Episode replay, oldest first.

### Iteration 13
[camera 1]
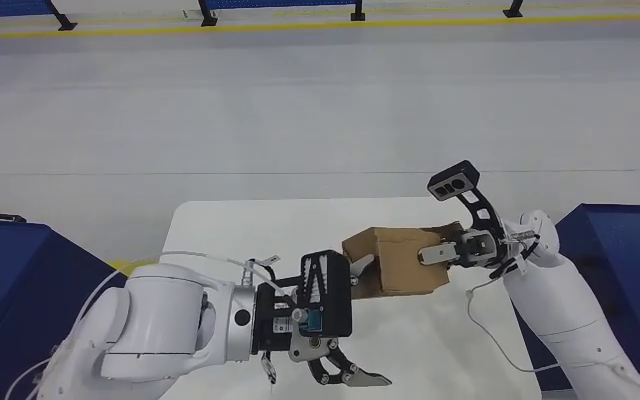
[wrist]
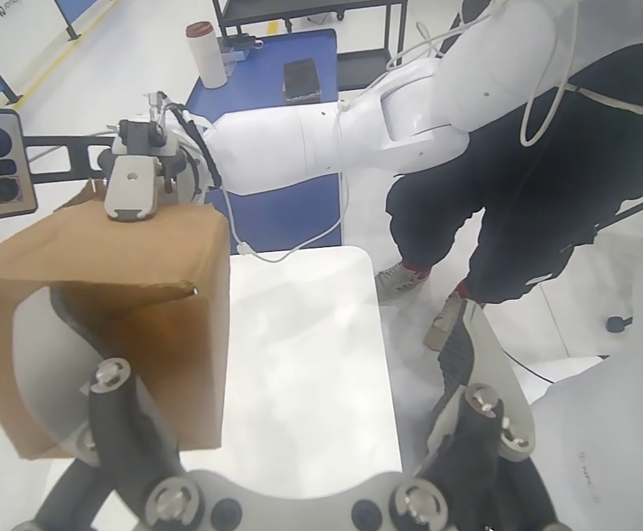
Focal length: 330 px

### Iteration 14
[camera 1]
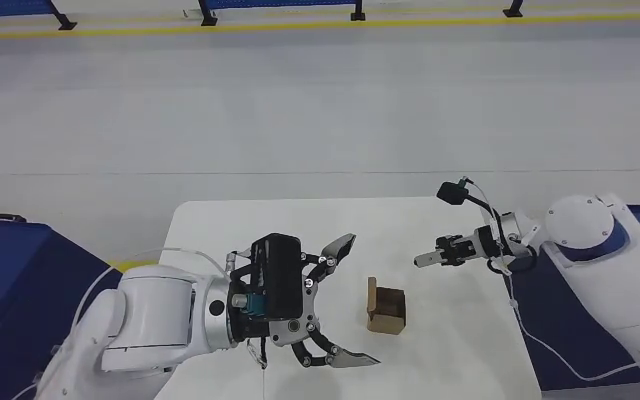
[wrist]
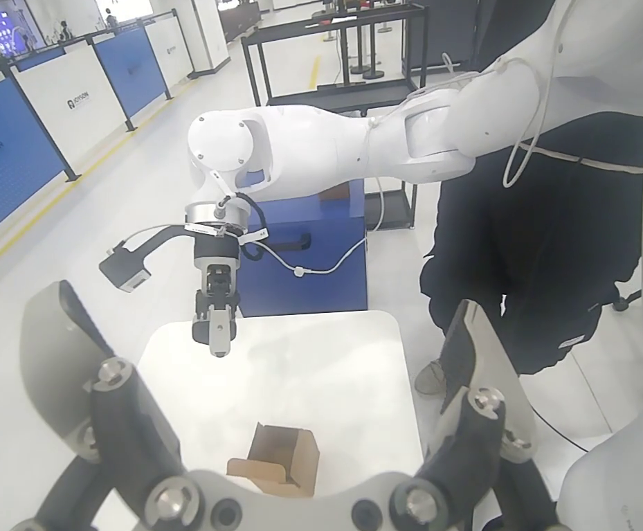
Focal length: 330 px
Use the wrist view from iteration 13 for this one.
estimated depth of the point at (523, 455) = 3.0 inches

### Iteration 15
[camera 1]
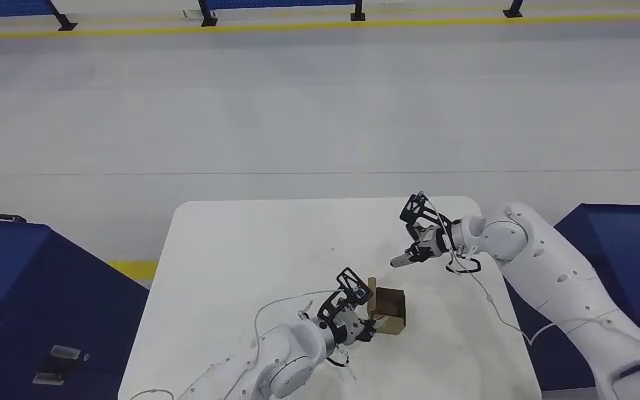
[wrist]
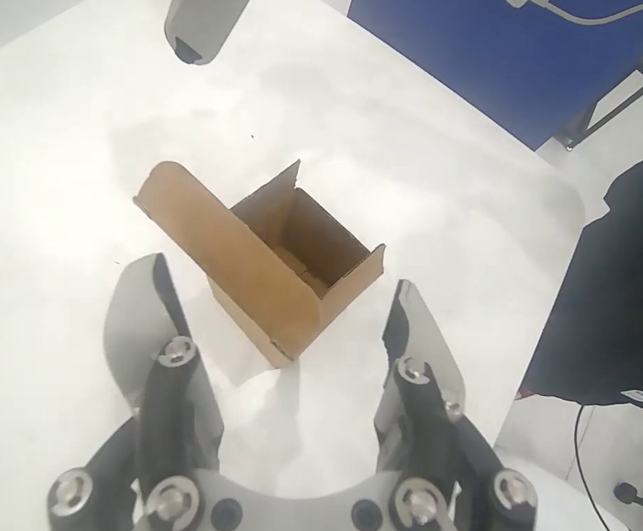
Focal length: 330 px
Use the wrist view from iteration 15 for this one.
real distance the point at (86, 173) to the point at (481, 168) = 15.7 inches
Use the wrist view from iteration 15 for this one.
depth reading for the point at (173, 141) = 12.0 inches
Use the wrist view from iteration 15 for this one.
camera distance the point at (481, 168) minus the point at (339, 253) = 5.8 inches
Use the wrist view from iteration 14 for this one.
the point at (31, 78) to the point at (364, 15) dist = 134.2 inches
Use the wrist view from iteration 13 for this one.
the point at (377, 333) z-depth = 24.3 inches
